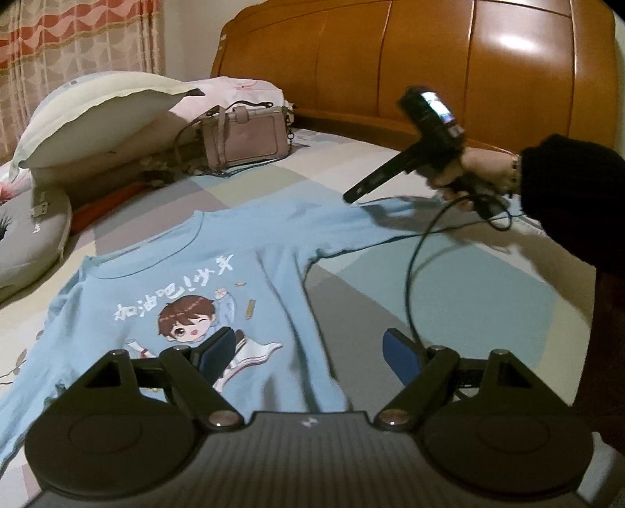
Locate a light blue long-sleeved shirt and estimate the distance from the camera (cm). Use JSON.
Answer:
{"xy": [188, 274], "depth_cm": 33.7}

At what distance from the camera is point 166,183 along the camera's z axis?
0.589m

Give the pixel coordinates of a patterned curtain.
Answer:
(59, 39)

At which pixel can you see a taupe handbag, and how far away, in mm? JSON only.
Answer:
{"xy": [250, 137], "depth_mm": 642}

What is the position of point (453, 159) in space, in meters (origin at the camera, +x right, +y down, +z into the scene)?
(0.167, -0.120, 0.294)

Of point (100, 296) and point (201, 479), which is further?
point (100, 296)

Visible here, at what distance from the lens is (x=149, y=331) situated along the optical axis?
26.3 cm

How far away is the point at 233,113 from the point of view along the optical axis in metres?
0.612

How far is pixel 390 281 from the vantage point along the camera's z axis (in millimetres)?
314

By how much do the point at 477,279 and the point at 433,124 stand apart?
186 millimetres

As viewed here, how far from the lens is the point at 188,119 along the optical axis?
2.140 ft

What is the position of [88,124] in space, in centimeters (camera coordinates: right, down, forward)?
(-42.6, -26.7, 39.2)

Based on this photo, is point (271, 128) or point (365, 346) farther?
point (271, 128)

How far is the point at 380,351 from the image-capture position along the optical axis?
24.6 cm

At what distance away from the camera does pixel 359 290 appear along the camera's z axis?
1.005ft

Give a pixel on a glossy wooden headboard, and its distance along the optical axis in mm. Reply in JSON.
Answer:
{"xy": [430, 70], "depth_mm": 573}

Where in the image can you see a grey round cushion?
[27, 235]

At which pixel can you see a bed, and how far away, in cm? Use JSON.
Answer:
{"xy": [488, 281], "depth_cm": 30.0}

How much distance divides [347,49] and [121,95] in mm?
666

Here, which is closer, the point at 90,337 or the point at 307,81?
the point at 90,337

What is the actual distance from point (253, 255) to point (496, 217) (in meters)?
0.387

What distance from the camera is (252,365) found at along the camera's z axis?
231mm

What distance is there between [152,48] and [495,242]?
2517 mm
